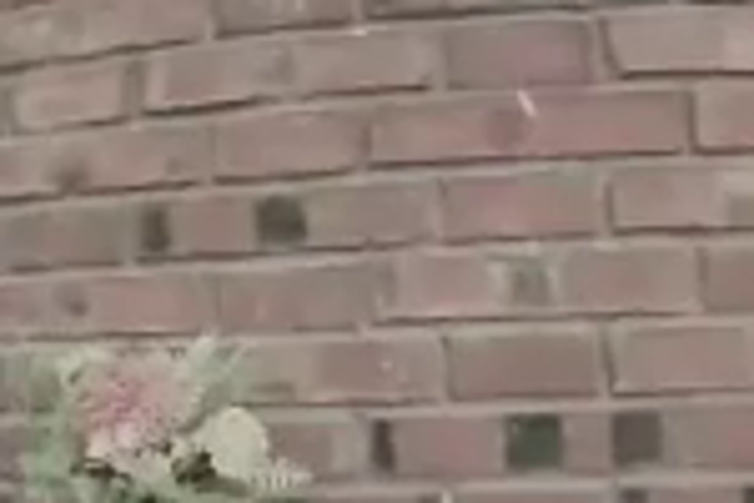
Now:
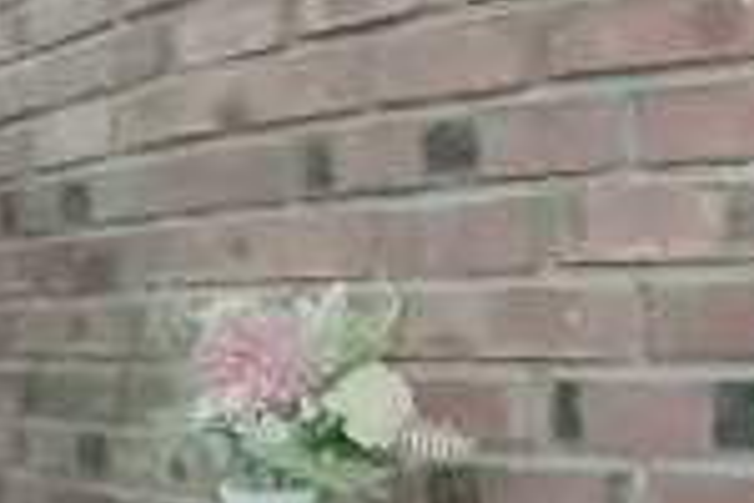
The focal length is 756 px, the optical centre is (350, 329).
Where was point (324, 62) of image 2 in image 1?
[164, 138]
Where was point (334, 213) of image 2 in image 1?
[170, 274]
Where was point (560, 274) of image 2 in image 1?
[375, 329]
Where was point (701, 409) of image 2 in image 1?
[494, 439]
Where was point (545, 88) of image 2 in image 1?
[364, 173]
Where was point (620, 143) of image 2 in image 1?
[426, 221]
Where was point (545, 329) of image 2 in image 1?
[363, 376]
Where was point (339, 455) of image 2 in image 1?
[201, 489]
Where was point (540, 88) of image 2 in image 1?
[360, 173]
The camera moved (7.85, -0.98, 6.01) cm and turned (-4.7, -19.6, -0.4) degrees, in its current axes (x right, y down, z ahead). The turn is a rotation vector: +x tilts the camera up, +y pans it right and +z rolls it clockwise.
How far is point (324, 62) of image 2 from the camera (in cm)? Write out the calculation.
Match in image 1: (164, 138)
Lens distortion: too large to triangulate
Depth ≈ 55.4 cm
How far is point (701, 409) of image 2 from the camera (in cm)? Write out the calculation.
Match in image 1: (494, 439)
Lens distortion: too large to triangulate
Depth ≈ 45.2 cm
